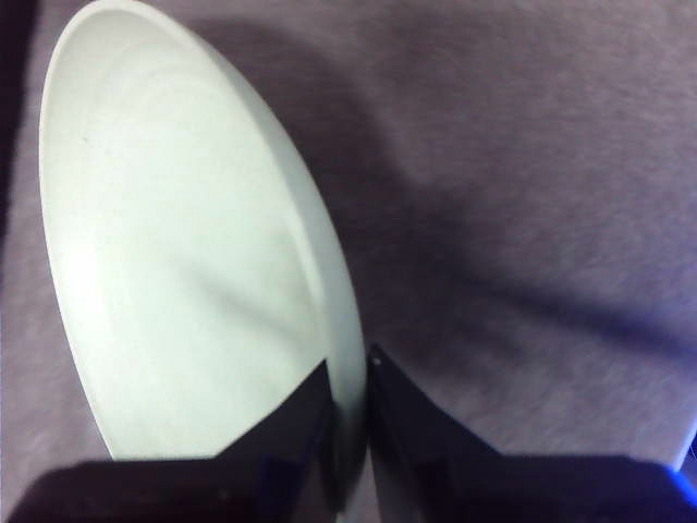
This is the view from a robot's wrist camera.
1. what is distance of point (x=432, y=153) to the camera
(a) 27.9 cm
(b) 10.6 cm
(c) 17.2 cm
(c)
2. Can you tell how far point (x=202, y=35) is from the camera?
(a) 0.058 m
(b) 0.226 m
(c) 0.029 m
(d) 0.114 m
(b)
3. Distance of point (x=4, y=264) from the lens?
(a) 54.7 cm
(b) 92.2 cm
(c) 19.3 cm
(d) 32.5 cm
(d)
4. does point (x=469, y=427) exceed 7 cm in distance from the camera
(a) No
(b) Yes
(b)
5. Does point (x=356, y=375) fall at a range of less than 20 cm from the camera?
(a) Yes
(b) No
(a)
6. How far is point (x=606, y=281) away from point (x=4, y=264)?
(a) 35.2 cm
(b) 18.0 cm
(a)
